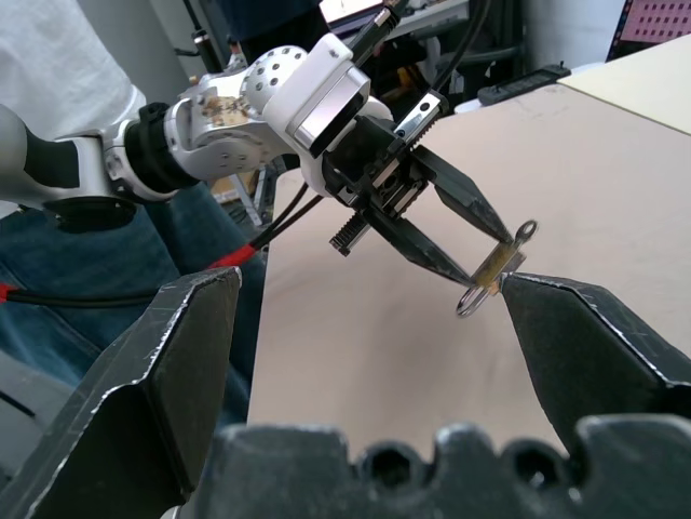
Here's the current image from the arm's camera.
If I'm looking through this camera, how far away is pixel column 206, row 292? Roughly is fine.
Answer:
8 centimetres
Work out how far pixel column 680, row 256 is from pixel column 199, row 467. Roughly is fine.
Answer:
29 centimetres
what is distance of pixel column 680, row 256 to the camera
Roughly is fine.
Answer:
25 centimetres
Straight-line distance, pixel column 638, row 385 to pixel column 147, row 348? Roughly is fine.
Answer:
7 centimetres
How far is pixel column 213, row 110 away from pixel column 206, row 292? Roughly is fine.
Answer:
23 centimetres
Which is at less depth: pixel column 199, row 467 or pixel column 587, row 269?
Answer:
pixel column 199, row 467
